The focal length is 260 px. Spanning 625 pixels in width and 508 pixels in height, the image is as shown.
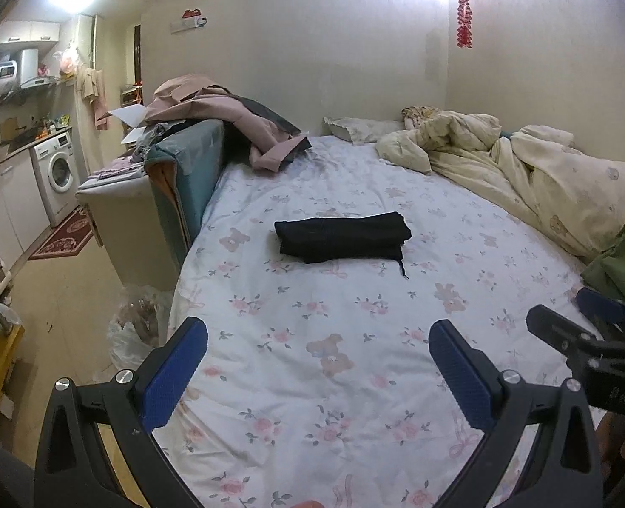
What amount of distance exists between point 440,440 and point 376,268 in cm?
31.0

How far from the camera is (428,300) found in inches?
15.41

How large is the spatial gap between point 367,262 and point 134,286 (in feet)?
2.457

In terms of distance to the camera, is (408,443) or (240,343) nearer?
(408,443)

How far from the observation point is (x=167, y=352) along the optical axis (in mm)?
80

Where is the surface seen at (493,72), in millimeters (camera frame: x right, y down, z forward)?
(1012, -1009, 933)

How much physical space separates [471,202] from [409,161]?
324 millimetres

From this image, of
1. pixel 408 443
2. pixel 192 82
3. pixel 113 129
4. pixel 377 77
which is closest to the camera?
pixel 408 443

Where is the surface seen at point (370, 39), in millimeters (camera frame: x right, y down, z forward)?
(346, -1281, 1152)

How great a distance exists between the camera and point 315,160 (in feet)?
3.221

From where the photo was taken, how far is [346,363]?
29.8cm

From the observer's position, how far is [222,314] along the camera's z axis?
35.2 cm

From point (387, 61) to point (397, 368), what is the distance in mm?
1673

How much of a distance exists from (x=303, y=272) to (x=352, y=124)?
1163 millimetres

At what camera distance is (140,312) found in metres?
0.666

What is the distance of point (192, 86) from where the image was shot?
3.162ft

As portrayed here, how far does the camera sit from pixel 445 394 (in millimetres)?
253

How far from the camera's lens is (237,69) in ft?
3.720

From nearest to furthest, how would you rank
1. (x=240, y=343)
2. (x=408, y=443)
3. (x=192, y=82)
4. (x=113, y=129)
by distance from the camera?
1. (x=408, y=443)
2. (x=240, y=343)
3. (x=192, y=82)
4. (x=113, y=129)

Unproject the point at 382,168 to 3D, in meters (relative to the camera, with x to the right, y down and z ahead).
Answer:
(0.262, -0.319, 0.923)

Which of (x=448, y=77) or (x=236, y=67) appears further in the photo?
(x=448, y=77)

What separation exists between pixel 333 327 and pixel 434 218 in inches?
16.60

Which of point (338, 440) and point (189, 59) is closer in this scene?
point (338, 440)
